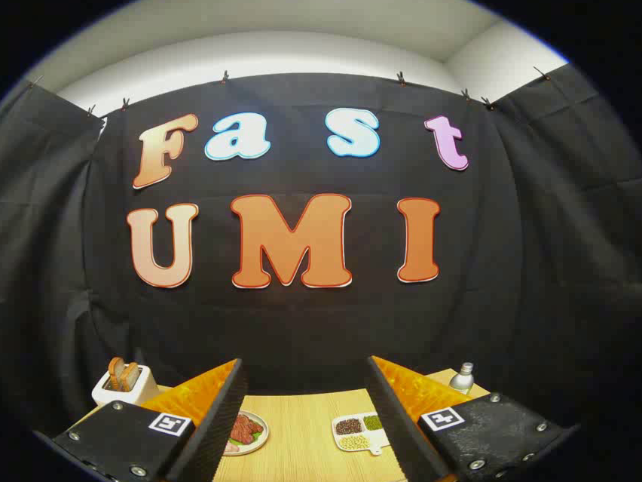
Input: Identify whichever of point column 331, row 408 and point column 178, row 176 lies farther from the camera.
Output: point column 178, row 176
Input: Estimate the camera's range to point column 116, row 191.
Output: approximately 688 mm
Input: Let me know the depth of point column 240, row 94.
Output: approximately 752 mm
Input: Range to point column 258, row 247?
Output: approximately 713 mm
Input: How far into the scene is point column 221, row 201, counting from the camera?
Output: approximately 716 mm
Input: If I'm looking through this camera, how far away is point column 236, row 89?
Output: approximately 753 mm
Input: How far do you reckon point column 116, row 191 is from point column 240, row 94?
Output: approximately 639 mm
